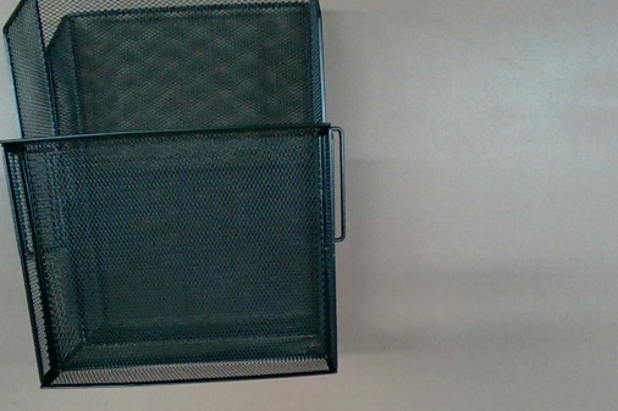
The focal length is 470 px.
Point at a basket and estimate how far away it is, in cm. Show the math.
Position in the image: (209, 140)
Edge pixels: (10, 190), (333, 174)
Apparent span = √((333 - 10)² + (190 - 174)²) = 323 px
True span ≈ 25.4 cm
Distance from the camera = focal length · true span / apparent span = 470 · 25.4 / 323 = 37.0 cm
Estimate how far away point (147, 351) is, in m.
0.437
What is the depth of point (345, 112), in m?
0.494
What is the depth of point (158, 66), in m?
0.480
